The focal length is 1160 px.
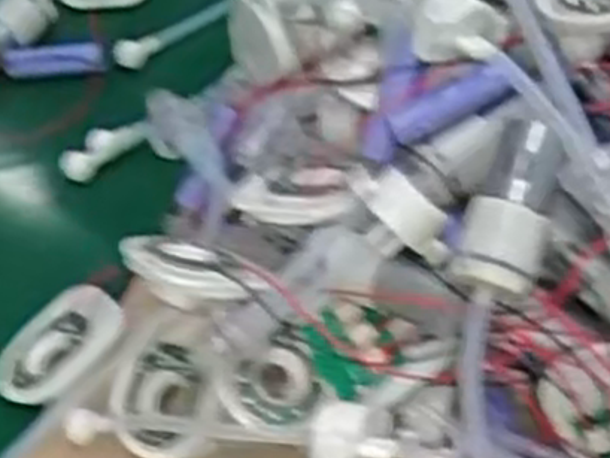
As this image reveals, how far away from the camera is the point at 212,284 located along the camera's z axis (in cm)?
40.4

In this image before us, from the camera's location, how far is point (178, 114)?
468 millimetres

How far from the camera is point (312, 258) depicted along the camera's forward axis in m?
0.419

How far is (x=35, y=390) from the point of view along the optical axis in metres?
0.488

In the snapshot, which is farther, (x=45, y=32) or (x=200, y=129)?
(x=45, y=32)

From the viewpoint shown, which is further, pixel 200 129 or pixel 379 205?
pixel 200 129

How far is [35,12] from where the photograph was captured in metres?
0.626

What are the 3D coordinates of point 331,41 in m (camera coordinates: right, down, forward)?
(0.010, -0.071, 0.436)

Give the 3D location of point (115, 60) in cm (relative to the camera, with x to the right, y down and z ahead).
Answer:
(-10.1, -9.0, 61.6)

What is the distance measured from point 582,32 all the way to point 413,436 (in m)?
0.163

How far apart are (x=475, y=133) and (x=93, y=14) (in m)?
0.316

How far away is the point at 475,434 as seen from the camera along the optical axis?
42.4cm

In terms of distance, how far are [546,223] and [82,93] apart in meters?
0.320

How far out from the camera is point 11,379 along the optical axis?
0.493 metres

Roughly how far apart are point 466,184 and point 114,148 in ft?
0.721

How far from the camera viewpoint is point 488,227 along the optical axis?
38.0cm

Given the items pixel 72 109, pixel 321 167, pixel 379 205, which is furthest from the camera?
pixel 72 109

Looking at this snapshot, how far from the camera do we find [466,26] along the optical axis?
38.7cm

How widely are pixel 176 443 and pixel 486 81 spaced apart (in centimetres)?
18.1

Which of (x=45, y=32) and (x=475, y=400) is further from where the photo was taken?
(x=45, y=32)

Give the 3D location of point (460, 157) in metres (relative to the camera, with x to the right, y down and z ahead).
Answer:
(0.054, -0.025, 0.404)

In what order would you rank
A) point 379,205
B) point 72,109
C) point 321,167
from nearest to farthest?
point 379,205 → point 321,167 → point 72,109
